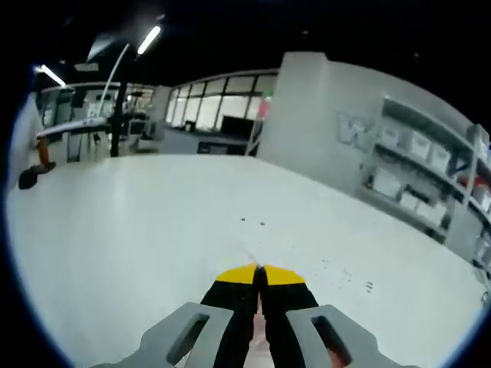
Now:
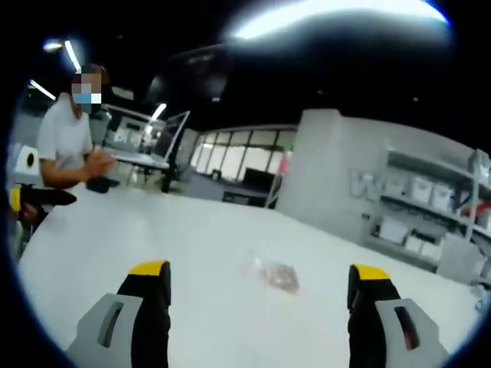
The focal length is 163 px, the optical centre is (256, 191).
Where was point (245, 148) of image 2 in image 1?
[221, 97]
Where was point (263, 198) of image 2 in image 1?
[243, 146]
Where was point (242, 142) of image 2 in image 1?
[218, 91]
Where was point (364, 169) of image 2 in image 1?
[354, 115]
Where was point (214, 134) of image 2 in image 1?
[188, 87]
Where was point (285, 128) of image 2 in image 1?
[265, 73]
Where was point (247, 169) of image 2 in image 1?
[224, 117]
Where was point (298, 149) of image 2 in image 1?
[279, 93]
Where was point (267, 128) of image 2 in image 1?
[244, 74]
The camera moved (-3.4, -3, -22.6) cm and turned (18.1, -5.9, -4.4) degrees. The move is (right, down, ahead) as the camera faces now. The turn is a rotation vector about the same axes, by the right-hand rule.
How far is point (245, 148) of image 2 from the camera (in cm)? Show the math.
In image 1: (221, 97)
Lens distortion: too large to triangulate
Depth: about 468.5 cm
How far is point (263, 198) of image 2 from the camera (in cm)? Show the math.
In image 1: (243, 146)
Lens distortion: small
Without the rotation = (243, 146) rotated by (-18.1, 5.9, 4.4) degrees = (262, 198)
Disparity in x = 262 - 263 = -1 px, too small to triangulate
Depth: about 288.8 cm
